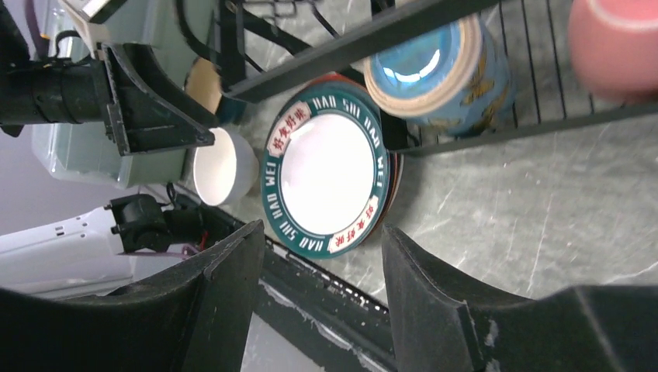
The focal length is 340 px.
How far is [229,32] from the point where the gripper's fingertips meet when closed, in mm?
117

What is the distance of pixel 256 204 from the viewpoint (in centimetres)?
54.1

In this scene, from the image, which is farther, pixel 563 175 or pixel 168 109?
pixel 168 109

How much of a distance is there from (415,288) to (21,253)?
58.3 centimetres

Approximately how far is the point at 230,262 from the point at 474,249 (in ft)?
0.94

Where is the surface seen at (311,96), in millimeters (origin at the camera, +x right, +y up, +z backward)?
(-29, 109, -415)

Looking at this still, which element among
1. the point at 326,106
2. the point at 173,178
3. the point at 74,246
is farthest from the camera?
the point at 173,178

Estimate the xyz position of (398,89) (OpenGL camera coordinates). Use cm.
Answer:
(4.2, 6.3, -22.4)

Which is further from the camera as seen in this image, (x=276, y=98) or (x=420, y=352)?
(x=276, y=98)

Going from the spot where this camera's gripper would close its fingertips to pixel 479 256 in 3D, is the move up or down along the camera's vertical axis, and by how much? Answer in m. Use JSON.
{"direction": "down", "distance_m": 0.050}

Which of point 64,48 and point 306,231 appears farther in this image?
point 64,48

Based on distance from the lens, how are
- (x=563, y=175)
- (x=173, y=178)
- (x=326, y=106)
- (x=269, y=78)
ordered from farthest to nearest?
1. (x=173, y=178)
2. (x=326, y=106)
3. (x=563, y=175)
4. (x=269, y=78)

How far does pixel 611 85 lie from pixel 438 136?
0.15 meters

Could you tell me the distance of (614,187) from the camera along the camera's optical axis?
0.26 meters

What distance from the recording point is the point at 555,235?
0.935 feet

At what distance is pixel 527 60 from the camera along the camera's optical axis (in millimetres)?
304

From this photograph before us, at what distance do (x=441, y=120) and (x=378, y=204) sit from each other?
0.13 m

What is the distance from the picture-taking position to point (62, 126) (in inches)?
21.04

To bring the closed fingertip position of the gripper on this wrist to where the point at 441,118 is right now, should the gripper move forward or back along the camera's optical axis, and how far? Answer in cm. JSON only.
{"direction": "forward", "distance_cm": 8.5}

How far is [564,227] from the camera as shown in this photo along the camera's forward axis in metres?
0.28

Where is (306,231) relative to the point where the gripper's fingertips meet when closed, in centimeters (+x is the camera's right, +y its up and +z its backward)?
(-3.0, -4.0, -27.1)

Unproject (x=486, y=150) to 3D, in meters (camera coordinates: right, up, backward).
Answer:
(0.146, 0.033, -0.324)

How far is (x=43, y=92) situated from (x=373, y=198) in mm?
335

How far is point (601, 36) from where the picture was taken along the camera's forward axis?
0.19 m

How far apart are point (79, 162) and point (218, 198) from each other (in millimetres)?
268

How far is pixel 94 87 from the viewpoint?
12.44 inches

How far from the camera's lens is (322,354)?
0.43 m
